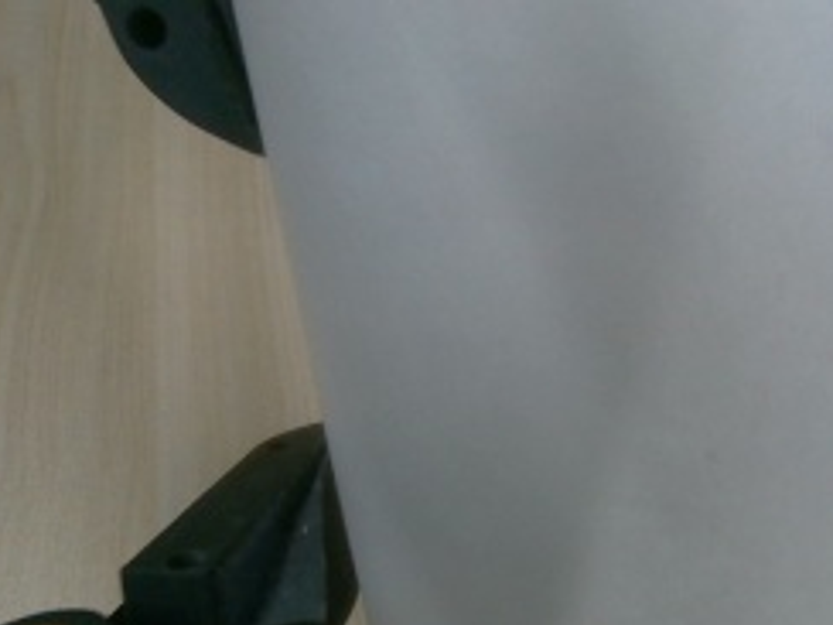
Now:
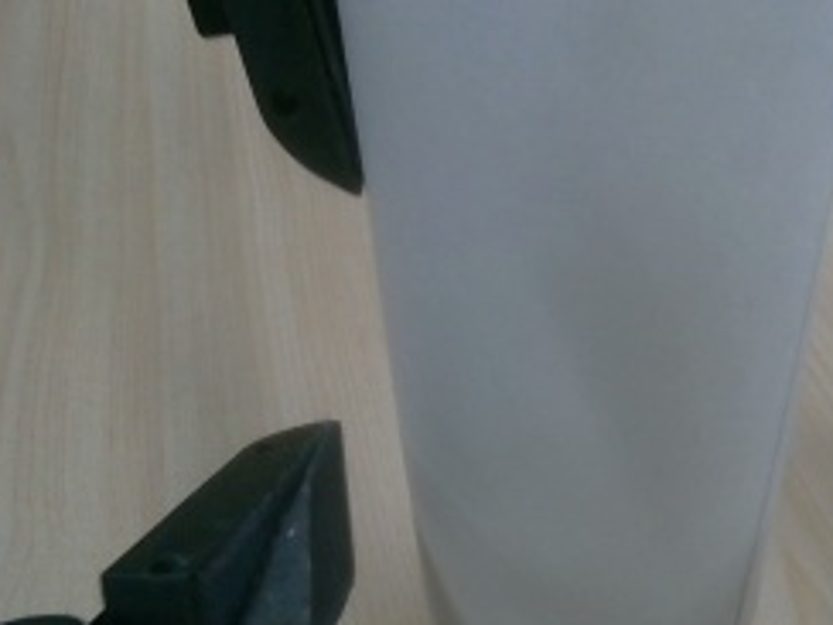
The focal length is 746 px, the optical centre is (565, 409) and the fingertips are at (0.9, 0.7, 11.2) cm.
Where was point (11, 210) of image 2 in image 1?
[11, 150]
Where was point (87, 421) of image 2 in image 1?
[79, 358]
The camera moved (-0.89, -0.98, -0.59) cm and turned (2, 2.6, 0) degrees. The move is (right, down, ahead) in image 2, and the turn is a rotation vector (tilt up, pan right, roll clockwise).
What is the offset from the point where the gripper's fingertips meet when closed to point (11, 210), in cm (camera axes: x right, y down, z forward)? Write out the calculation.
In image 1: (11, 150)
Lens distortion: small
Corrected for the turn = (11, 150) rotated by (-2, -2.6, 0) degrees = (-36, 170)
Shift in x = -36 - 11 = -47 px
Pixels from centre = -36 - 565 = -601 px
Depth = (focal length * move right - pixels from centre * move ahead) / shift = (746 * (-0.89) - (-601) * (-0.59)) / (-47) = (-663.94 - 354.59) / (-47) = -1018.53 / (-47) = 21.7 cm
Right of the camera ≈ -16.3 cm
Down from the camera ≈ -5.9 cm
Offset = (right, down, depth) - fingertips = (-16.3, -5.9, 21.7) - (0.9, 0.7, 11.2) = (-17.2, -6.6, 10.5) cm
Between the fingers? no
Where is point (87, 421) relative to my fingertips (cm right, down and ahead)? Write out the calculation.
In image 1: (79, 358)
Lens distortion: small
Corrected for the turn = (79, 358) rotated by (-2, -2.6, 0) degrees = (30, 383)
Shift in x = 30 - 87 = -57 px
Pixels from centre = 30 - 565 = -535 px
Depth = (focal length * move right - pixels from centre * move ahead) / shift = (746 * (-0.89) - (-535) * (-0.59)) / (-57) = (-663.94 - 315.65) / (-57) = -979.59 / (-57) = 17.2 cm
Right of the camera = (x - centre x) * depth / focal length = (87 - 565) * 17.2 / 746 = -11.0 cm
Down from the camera = (y - centre y) * depth / focal length = (421 - 409) * 17.2 / 746 = 0.3 cm
Offset = (right, down, depth) - fingertips = (-11.0, 0.3, 17.2) - (0.9, 0.7, 11.2) = (-11.9, -0.4, 6.0) cm
Between the fingers? no
